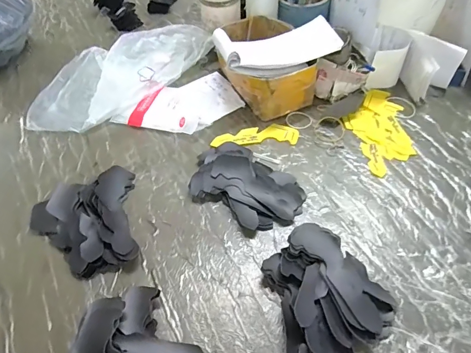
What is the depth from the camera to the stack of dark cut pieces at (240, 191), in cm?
57.0
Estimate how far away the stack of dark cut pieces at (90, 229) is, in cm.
53.4
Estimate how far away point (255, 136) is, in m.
0.652
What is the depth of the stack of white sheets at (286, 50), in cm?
64.8
